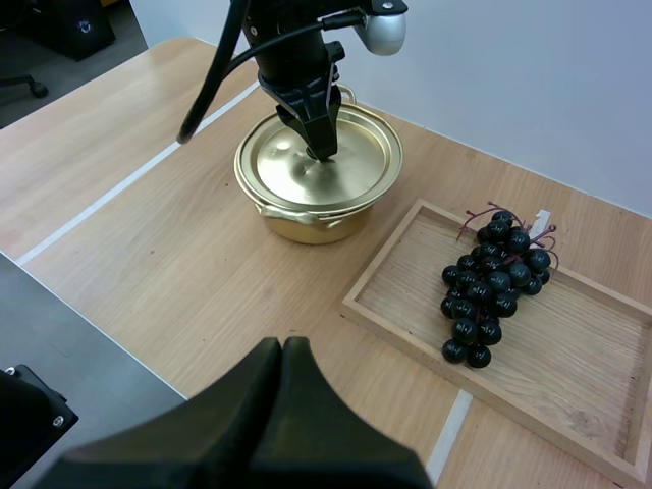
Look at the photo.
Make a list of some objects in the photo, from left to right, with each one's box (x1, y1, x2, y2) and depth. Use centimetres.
gold metal pot: [234, 86, 402, 244], 37.5 cm
wooden tray: [344, 201, 652, 487], 34.9 cm
black grape bunch: [440, 202, 558, 368], 34.0 cm

